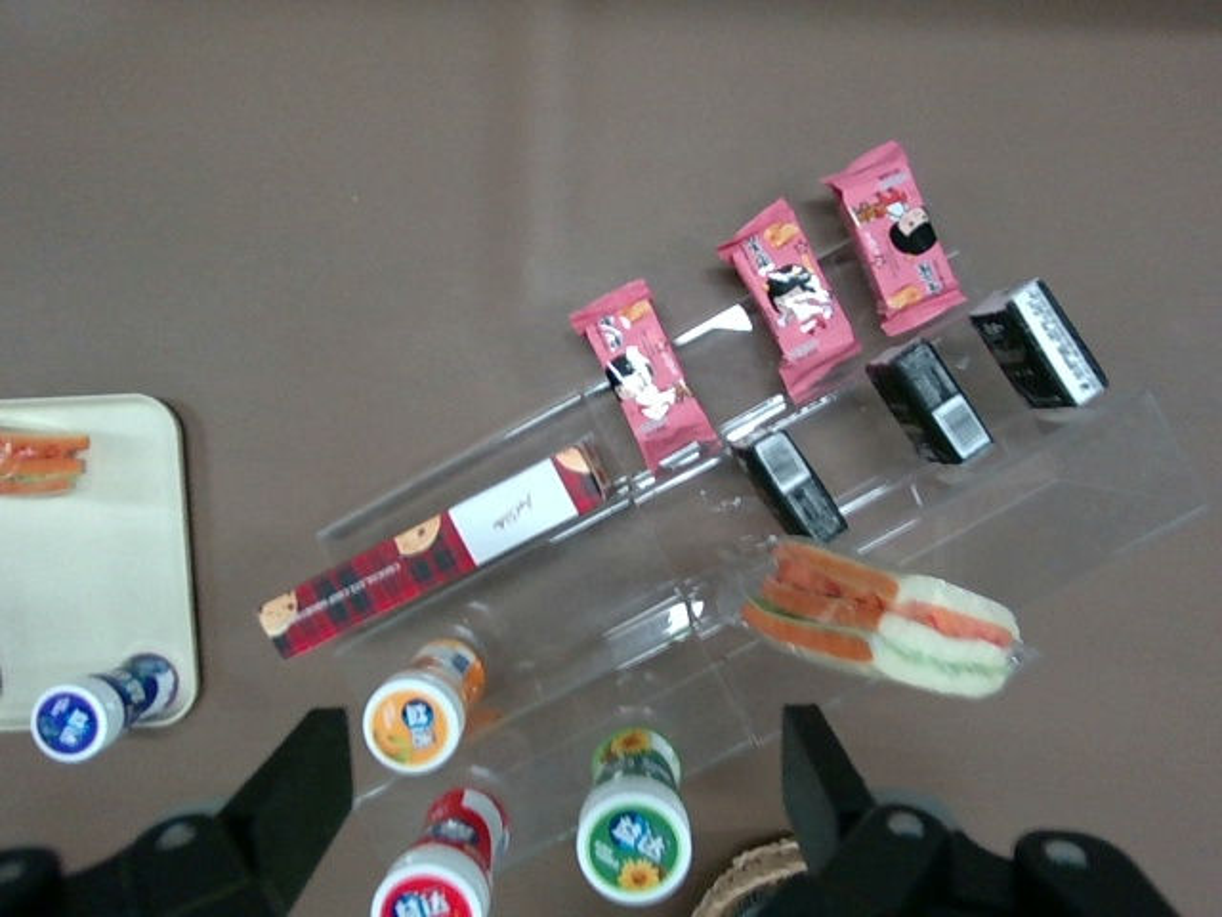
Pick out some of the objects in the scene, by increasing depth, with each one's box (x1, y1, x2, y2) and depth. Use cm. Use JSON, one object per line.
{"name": "wrapped sandwich", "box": [743, 539, 1023, 697], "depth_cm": 33.1}
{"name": "white bottle", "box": [577, 728, 693, 907], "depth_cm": 34.6}
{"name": "white bottle", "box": [370, 787, 508, 917], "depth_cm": 35.4}
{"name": "white bottle", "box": [363, 638, 487, 776], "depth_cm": 40.8}
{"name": "small black box", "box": [970, 279, 1107, 409], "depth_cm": 41.8}
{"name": "small black box", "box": [867, 338, 993, 464], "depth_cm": 41.8}
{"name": "small black box", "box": [735, 432, 848, 543], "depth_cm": 42.4}
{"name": "red plaid cookie box", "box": [258, 441, 609, 657], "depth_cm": 46.8}
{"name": "pink snack packet", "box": [821, 141, 966, 336], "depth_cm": 49.4}
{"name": "pink snack packet", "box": [718, 199, 861, 401], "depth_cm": 49.5}
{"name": "pink snack packet", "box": [569, 279, 718, 472], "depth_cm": 50.0}
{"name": "white bottle", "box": [31, 653, 178, 762], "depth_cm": 50.8}
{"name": "woven coaster", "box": [693, 837, 806, 917], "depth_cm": 52.8}
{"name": "wrapped sandwich", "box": [0, 428, 90, 497], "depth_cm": 56.0}
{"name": "clear plastic shelf", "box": [319, 246, 1203, 867], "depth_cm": 57.5}
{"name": "white tray", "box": [0, 394, 199, 732], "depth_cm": 59.2}

